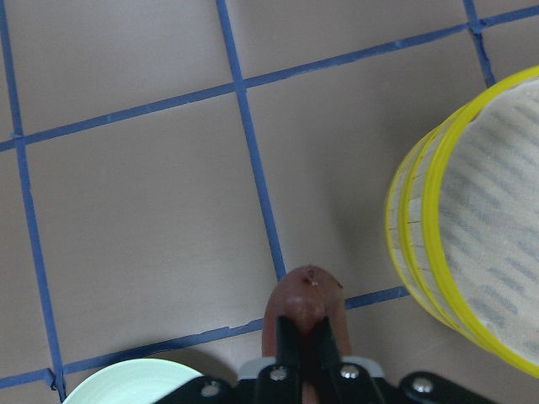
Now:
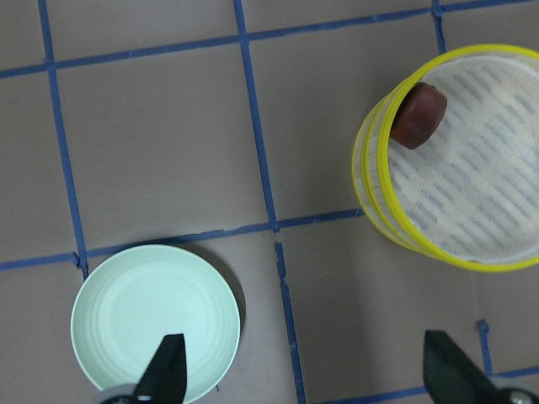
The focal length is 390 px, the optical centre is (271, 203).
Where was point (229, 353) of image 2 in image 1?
out of view
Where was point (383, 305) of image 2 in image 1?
out of view
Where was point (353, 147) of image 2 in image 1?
[386, 208]
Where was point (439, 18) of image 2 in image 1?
[479, 35]
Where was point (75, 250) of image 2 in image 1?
[50, 366]
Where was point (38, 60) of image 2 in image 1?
[5, 136]
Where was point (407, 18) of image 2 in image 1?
[437, 41]
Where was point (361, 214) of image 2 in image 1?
[405, 294]
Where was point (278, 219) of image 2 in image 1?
hidden
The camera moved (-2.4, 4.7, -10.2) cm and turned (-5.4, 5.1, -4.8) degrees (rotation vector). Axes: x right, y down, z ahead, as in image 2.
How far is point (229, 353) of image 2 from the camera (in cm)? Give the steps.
Same point in image 1: out of view, so can't triangulate
Depth ≈ 47.0 cm
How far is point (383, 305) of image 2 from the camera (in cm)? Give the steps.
Same point in image 1: out of view, so can't triangulate
Depth ≈ 49.4 cm
